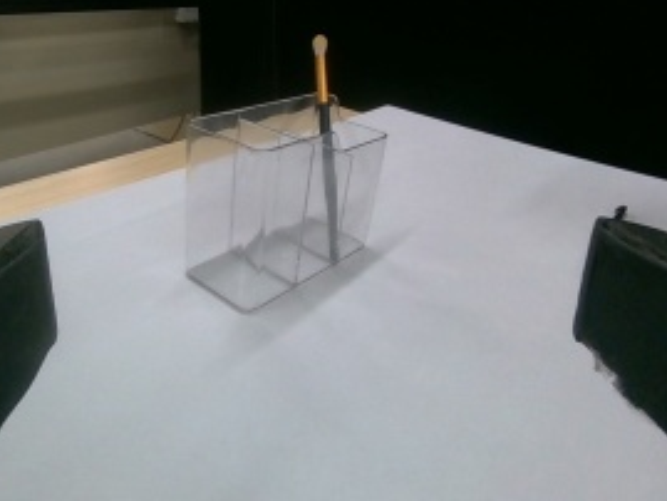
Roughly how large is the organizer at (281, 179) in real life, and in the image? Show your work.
Real size ≈ 12.7 cm
Edge pixels: (286, 100), (286, 291)
Size in the image = 291 - 100 = 191 px
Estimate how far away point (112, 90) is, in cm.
174.3
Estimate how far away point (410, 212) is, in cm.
44.7
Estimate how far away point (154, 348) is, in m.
0.277
